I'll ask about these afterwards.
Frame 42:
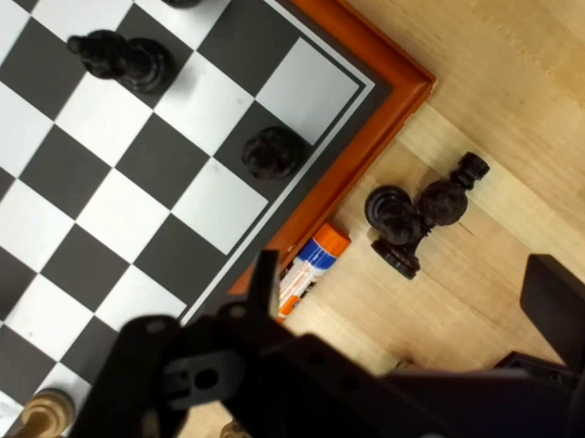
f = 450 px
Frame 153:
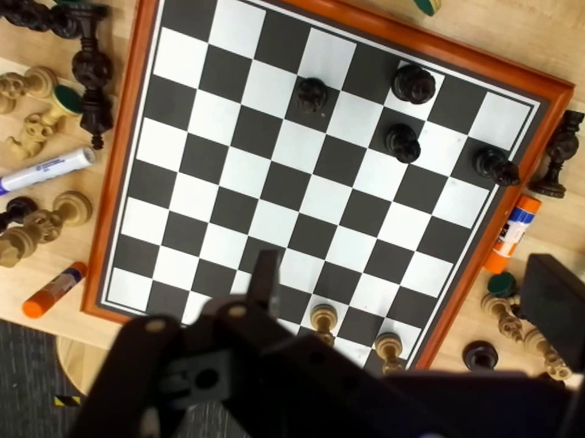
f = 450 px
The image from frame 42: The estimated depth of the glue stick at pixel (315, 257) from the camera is 25.7 cm.
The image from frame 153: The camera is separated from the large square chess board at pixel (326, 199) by 41.9 cm.
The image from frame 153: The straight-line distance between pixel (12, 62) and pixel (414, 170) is 37.3 cm.
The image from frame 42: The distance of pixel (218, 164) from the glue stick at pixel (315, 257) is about 7.5 cm.
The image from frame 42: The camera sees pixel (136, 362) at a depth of 9.6 cm.
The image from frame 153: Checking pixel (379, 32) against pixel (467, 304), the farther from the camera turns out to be pixel (467, 304).
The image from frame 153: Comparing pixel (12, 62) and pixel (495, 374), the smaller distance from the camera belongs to pixel (495, 374).
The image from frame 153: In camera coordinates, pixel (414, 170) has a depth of 40.1 cm.
